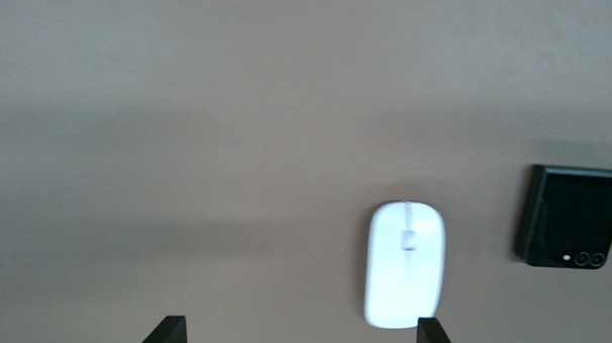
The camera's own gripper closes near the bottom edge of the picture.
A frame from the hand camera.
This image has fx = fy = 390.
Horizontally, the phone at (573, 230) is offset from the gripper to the right.
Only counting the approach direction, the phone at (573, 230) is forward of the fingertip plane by 14.6 centimeters.
